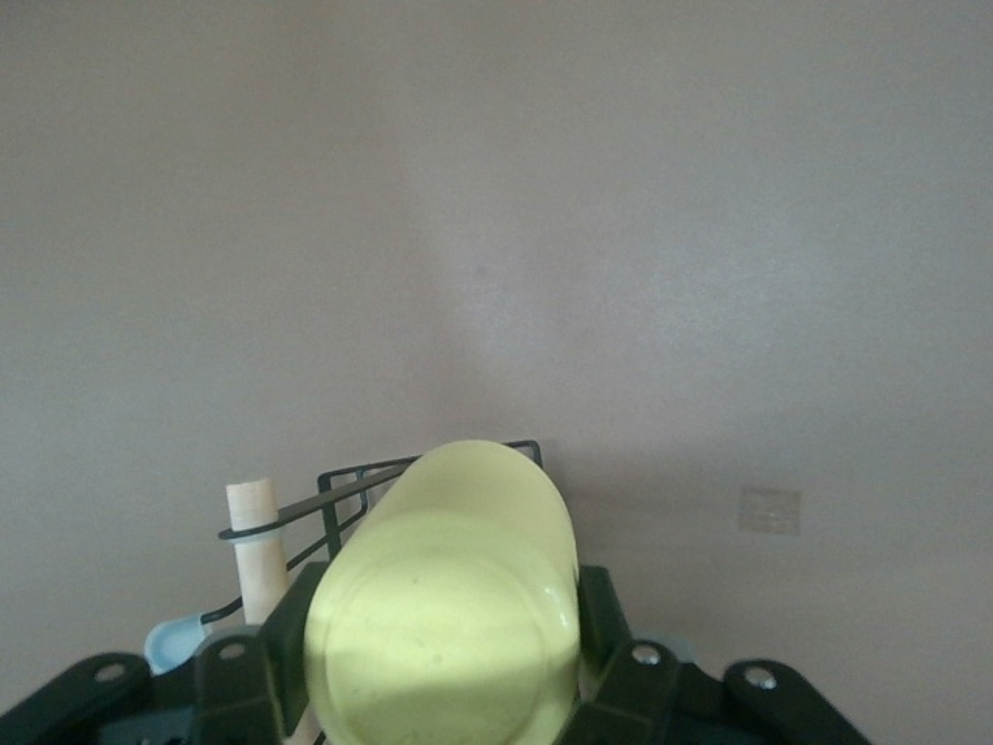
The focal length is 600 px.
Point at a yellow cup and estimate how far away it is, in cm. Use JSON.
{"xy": [442, 637], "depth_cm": 12.0}
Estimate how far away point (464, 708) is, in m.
0.120
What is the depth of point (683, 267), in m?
0.323
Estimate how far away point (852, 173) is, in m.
0.305
